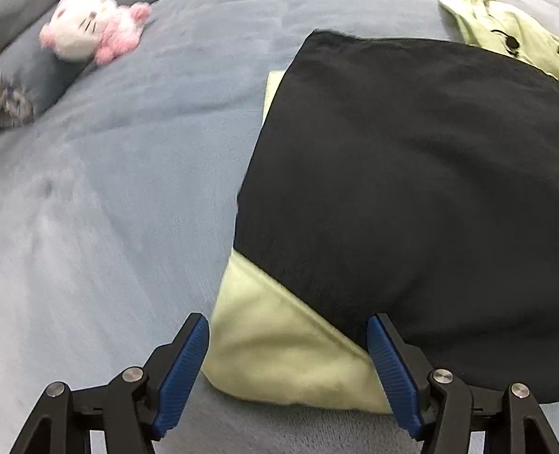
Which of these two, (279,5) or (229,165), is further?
(279,5)

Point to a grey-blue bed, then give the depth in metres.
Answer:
(109, 191), 0.211 metres

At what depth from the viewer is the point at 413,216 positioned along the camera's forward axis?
0.433 feet

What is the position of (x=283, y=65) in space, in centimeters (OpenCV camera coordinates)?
(0.4, -15.8, 25.0)

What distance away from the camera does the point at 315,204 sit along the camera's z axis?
14.6 cm

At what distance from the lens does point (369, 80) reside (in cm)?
19.0

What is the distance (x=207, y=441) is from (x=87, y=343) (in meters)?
0.10

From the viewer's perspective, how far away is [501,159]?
0.14m

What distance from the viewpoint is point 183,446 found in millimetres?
108

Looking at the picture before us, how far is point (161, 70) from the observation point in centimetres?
30.9

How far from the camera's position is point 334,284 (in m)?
0.12

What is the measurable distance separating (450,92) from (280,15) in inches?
10.77

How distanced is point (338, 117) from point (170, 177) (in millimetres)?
125

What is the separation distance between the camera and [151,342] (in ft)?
0.46

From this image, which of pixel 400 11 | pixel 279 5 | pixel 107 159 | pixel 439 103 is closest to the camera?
pixel 439 103

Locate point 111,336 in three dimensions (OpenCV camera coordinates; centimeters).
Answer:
(-10.5, 6.6, 14.6)

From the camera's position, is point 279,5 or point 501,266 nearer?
point 501,266

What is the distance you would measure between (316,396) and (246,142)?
168 millimetres
